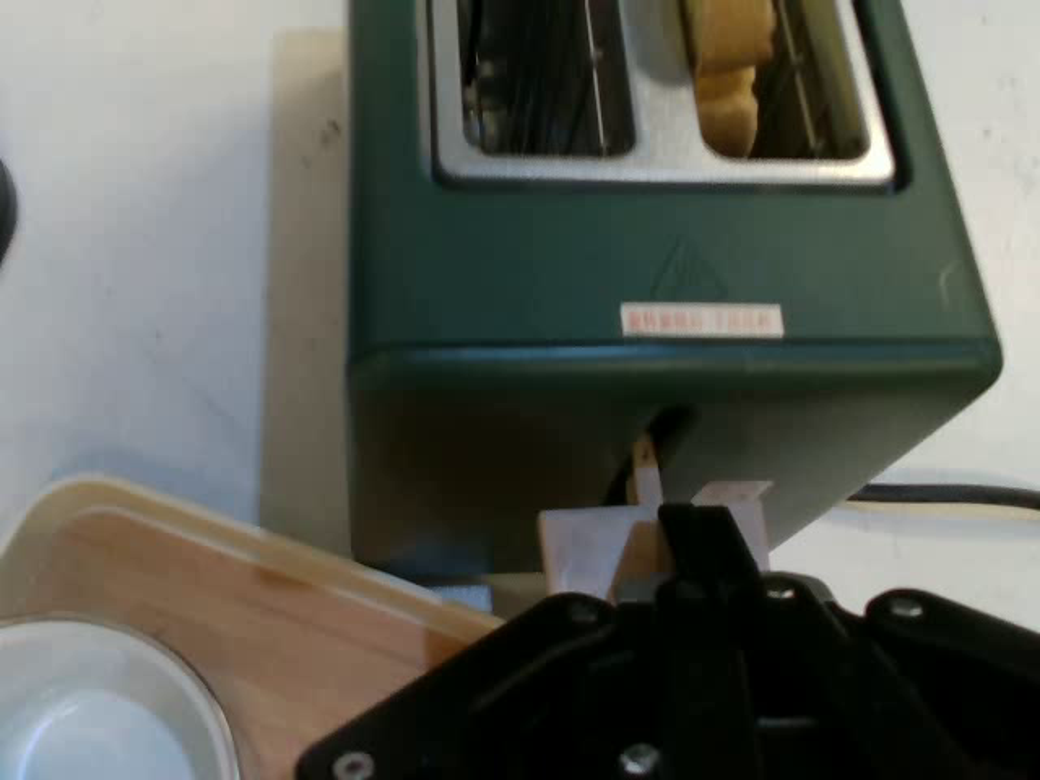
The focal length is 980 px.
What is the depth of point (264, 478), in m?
0.327
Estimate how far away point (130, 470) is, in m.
0.323
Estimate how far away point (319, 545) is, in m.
0.321
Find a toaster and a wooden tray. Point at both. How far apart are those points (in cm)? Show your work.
Toaster: at (579, 280), depth ≈ 18.1 cm
Wooden tray: at (298, 634), depth ≈ 30.2 cm
Offset across the image ≈ 12.4 cm
Depth offset = 30.2 − 18.1 = 12.1 cm
Straight-line distance = √(offset across the image² + depth offset²) = √(12.4² + 12.1²) = 17.3 cm
